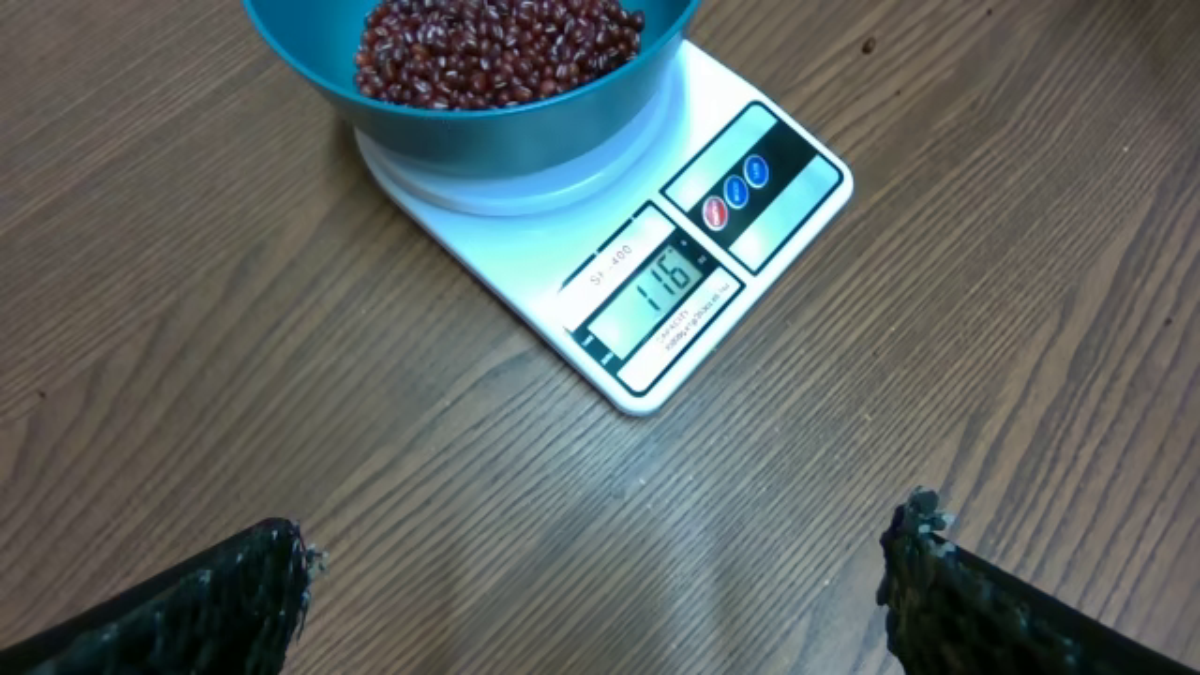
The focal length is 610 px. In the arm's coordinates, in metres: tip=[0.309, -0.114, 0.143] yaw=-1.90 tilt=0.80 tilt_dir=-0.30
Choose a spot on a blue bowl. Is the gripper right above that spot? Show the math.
Blue bowl: at (477, 143)
Where the gripper would land: (608, 555)
Offset right in the image: about -0.043 m
Offset up in the image: about 0.127 m
Image right, in the arm's axes = (cos(yaw), sin(yaw)) = (cos(-1.90), sin(-1.90)) = (-0.323, -0.946)
Image up, in the arm's axes = (-sin(yaw), cos(yaw)) = (0.946, -0.323)
Move = offset right * image right + offset up * image up = -0.043 * (-0.323, -0.946) + 0.127 * (0.946, -0.323) = (0.134, 0.000) m
Goal = tip + move = (0.309, -0.114) + (0.134, 0.000) = (0.443, -0.114) m
Length of the move = sqrt(0.134^2 + 0.000^2) = 0.134 m
Lined up (within 0.02 m)? 0.134 >= 0.02, so no
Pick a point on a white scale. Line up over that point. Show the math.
White scale: at (630, 244)
Where the gripper would land: (608, 555)
Offset right in the image: about 0.008 m
Offset up in the image: about 0.124 m
Image right, in the arm's axes = (cos(yaw), sin(yaw)) = (cos(-1.90), sin(-1.90)) = (-0.323, -0.946)
Image up, in the arm's axes = (-sin(yaw), cos(yaw)) = (0.946, -0.323)
Move = offset right * image right + offset up * image up = 0.008 * (-0.323, -0.946) + 0.124 * (0.946, -0.323) = (0.115, -0.048) m
Goal = tip + move = (0.309, -0.114) + (0.115, -0.048) = (0.424, -0.162) m
Length of the move = sqrt(0.115^2 + (-0.048)^2) = 0.125 m
Already lined up (within 0.02 m)? 0.125 >= 0.02, so no
